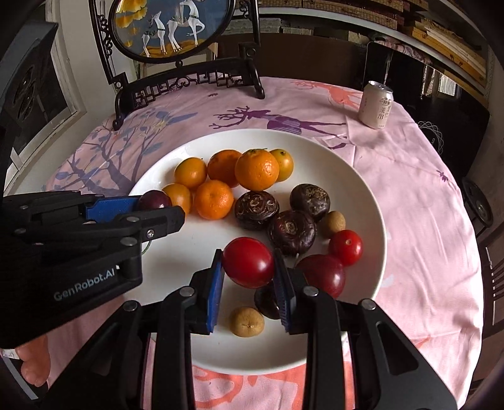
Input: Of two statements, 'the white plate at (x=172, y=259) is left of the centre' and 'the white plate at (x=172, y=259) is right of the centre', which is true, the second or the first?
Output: the first
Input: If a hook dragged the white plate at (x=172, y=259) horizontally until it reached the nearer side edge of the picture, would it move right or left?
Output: left
